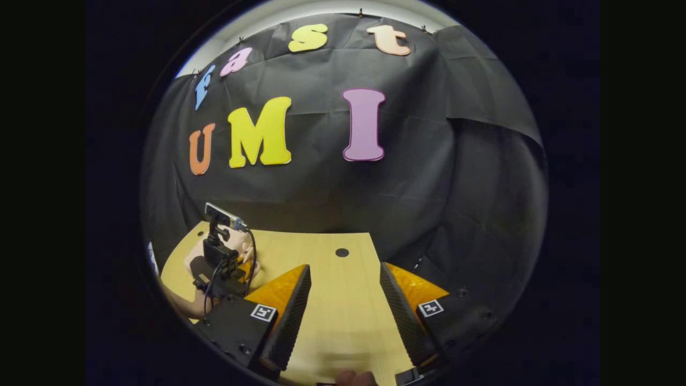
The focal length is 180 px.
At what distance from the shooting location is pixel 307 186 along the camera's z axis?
28.19 inches

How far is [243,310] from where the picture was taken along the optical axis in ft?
0.22

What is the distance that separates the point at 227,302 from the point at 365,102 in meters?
0.73

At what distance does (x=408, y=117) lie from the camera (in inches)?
23.39

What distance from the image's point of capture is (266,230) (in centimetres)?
82.1

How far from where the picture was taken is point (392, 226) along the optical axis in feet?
2.70

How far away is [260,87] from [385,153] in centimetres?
62.7

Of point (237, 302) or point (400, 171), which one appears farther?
point (400, 171)

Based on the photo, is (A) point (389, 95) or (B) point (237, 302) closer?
(B) point (237, 302)

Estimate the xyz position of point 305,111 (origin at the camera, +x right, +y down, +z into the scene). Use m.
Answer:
(-0.137, -0.424, 0.572)

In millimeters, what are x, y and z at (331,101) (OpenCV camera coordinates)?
(-36, -467, 554)

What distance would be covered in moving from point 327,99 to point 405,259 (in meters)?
0.99

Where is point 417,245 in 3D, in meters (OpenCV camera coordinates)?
(0.423, 0.224, 0.891)

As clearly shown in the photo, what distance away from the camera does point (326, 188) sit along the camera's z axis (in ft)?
2.38

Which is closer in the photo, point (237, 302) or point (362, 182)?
point (237, 302)

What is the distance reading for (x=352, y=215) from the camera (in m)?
0.79

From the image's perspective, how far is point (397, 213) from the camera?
0.79 metres

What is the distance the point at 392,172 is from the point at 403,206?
0.19 metres

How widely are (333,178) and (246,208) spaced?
0.44m

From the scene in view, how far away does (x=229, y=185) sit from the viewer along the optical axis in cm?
68.6

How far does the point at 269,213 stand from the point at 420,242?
79.3 cm
